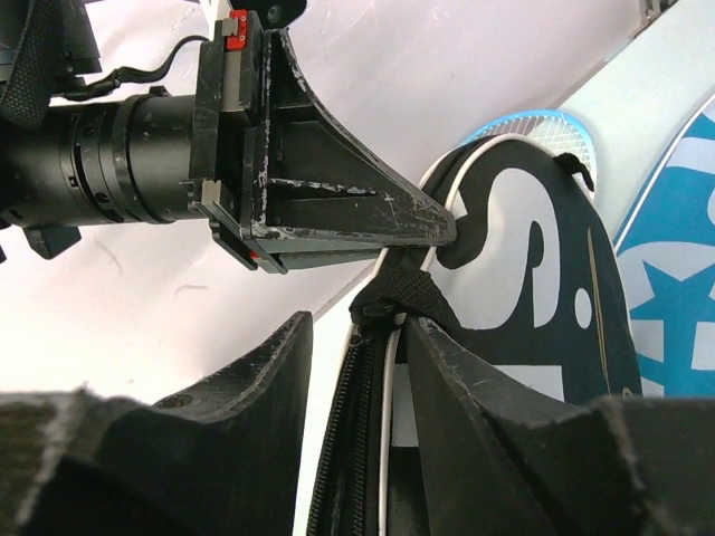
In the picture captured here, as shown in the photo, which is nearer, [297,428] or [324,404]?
[297,428]

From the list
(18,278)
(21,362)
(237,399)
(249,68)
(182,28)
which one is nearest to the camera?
(237,399)

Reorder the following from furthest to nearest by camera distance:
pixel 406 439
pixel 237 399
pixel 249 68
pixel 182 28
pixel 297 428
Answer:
pixel 182 28, pixel 249 68, pixel 406 439, pixel 297 428, pixel 237 399

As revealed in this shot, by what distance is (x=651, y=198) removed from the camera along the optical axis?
1.130ft

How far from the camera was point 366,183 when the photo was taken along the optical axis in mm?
184

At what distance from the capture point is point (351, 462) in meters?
0.15

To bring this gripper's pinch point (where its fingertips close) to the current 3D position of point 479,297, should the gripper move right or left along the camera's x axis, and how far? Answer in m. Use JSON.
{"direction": "right", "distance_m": 0.048}

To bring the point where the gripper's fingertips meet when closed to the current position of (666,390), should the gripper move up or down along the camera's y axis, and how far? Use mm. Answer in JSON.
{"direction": "down", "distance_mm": 62}

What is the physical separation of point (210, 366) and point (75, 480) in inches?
24.47

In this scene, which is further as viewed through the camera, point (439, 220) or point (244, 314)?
point (244, 314)

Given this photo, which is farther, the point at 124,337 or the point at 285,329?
the point at 124,337

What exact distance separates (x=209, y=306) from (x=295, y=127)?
402mm

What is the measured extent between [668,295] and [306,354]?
0.30 meters

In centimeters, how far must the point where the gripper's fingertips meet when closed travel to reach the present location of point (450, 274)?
4.6

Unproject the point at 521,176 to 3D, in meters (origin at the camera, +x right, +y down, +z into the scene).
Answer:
(0.075, -0.044, 0.206)

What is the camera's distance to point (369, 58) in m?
0.42

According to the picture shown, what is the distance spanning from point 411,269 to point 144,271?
15.92 inches

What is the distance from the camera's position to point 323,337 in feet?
1.67

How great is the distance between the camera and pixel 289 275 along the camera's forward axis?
1.799 feet

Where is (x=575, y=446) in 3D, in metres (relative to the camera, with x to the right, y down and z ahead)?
(0.018, 0.015, 0.037)

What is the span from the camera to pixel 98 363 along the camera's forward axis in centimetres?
54.3

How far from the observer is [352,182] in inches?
7.23

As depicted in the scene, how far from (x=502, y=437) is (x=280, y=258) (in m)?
0.17

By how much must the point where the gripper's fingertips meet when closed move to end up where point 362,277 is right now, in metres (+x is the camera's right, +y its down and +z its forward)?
(0.001, -0.009, 0.393)

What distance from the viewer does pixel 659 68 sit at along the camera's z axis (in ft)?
1.33

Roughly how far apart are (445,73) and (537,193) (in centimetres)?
29.0

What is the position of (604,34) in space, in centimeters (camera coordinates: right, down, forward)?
(26.8, -26.2, 47.8)
